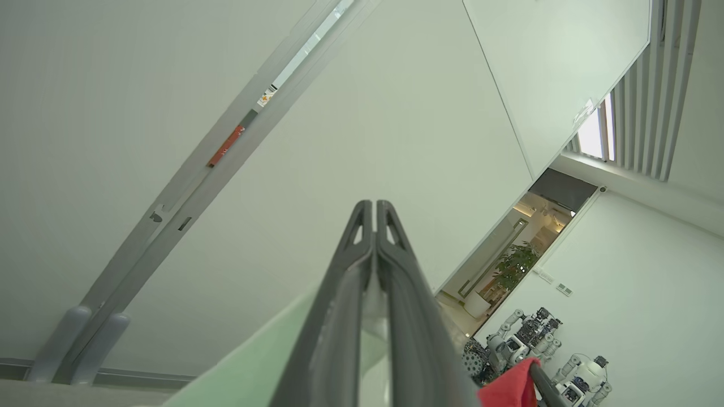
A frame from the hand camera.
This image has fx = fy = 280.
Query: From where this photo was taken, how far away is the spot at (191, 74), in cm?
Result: Approximately 45 cm
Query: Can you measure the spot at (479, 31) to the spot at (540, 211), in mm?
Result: Approximately 4219 mm
